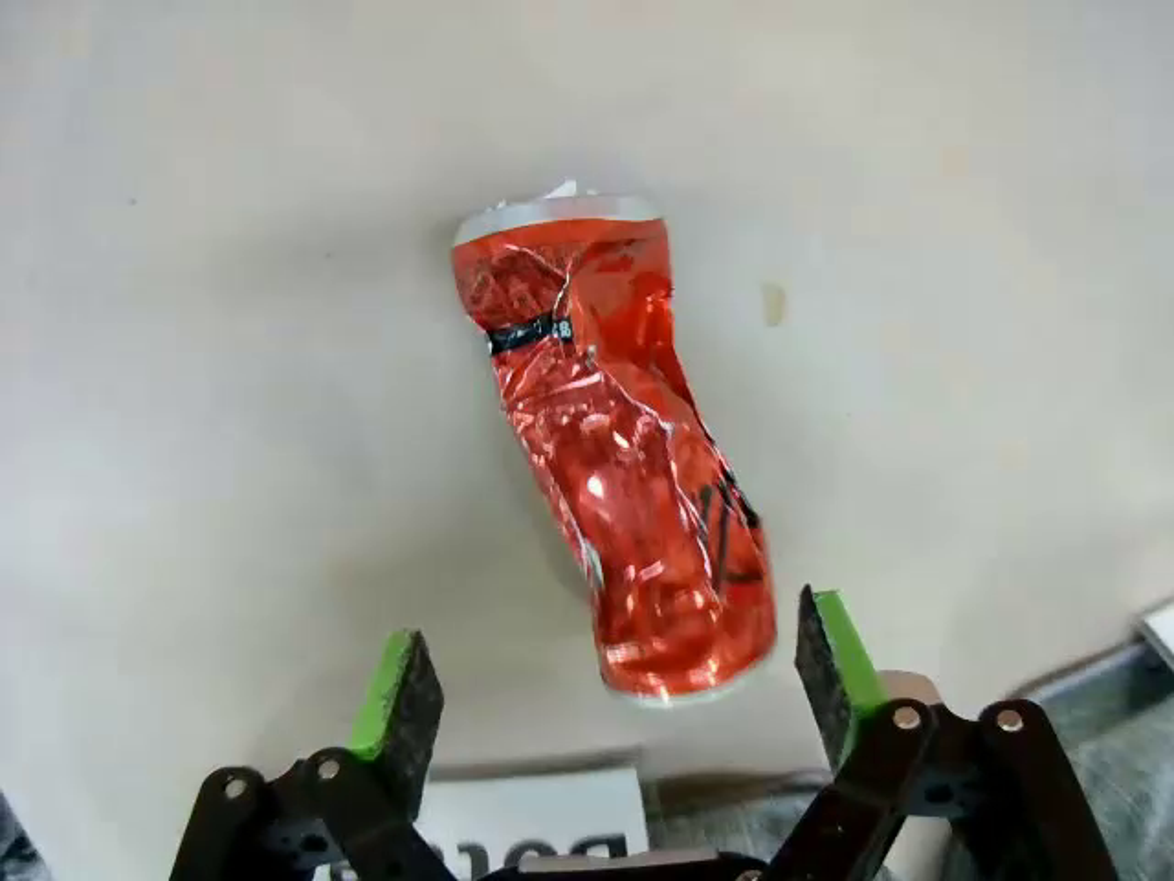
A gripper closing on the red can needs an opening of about 42 millimeters.
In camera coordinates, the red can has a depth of 155 millimeters.
